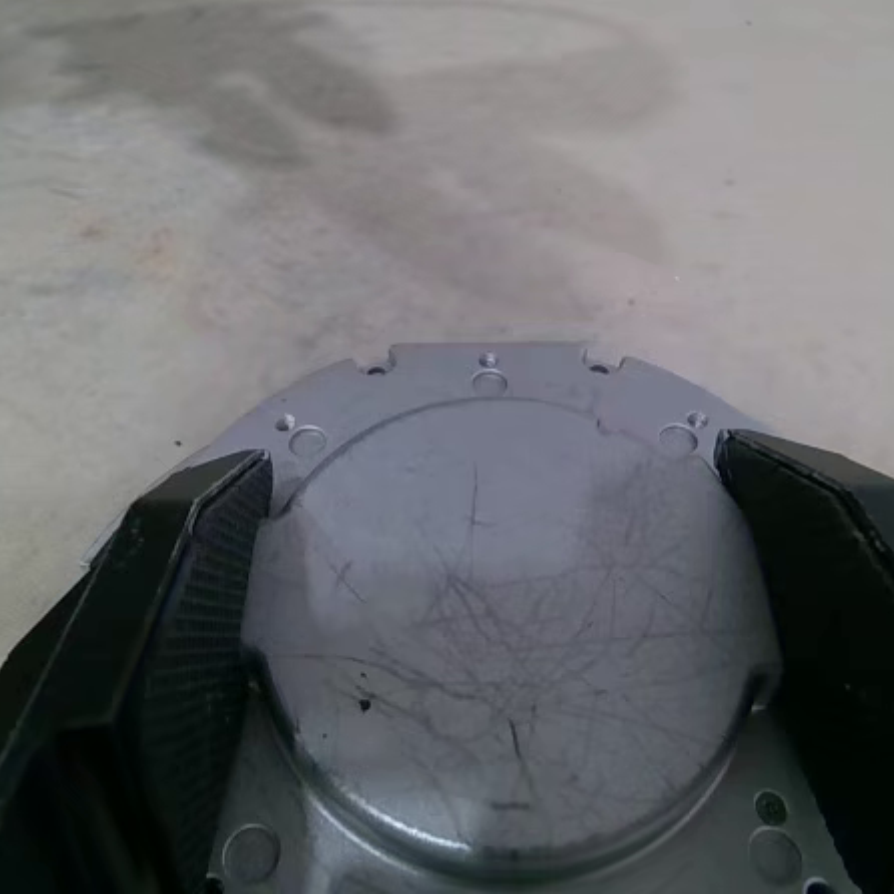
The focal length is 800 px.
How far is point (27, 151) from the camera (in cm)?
21.4
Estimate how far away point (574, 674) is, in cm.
8.4
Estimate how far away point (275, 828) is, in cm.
7.7
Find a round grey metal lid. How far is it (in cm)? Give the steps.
Pixel: (510, 634)
Edge pixels: (243, 633), (759, 574)
Span in the image = √((759 − 243)² + (633 − 574)²) = 519 px
True span ≈ 6.0 cm
Distance from the camera = focal length × true span / span in the image = 800 × 6.0 / 519 = 9.2 cm
